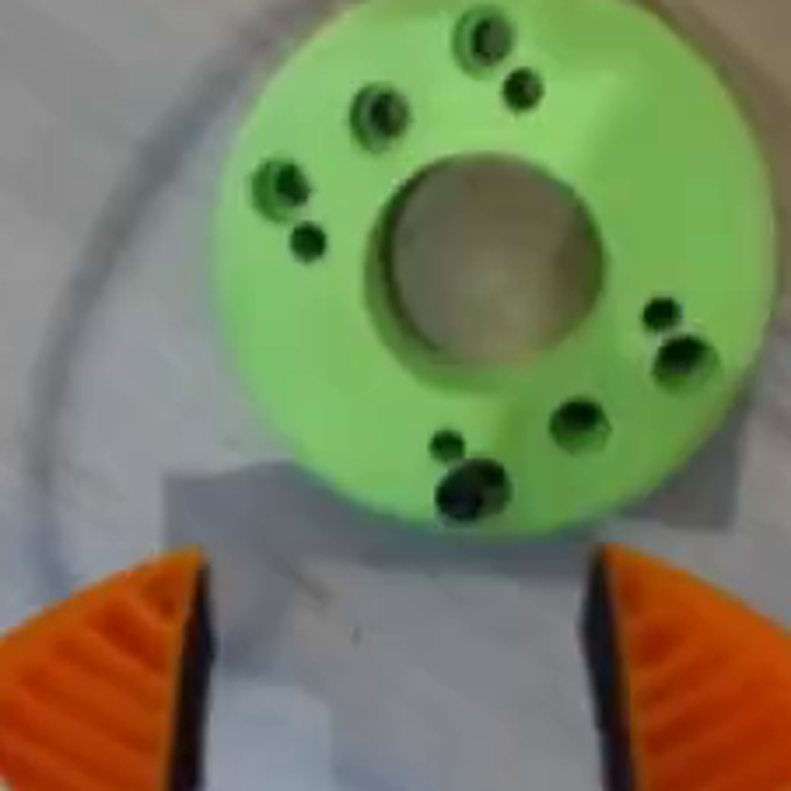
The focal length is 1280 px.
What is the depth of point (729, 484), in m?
0.228
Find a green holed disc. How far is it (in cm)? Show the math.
Location: (484, 64)
Endpoints: (215, 252), (775, 252)
Apparent size = 775 - 215 = 560 px
Actual size ≈ 8.8 cm
Depth = focal length · actual size / apparent size = 1280 · 8.8 / 560 = 20.1 cm
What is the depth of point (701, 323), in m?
0.199
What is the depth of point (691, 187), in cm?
19.2
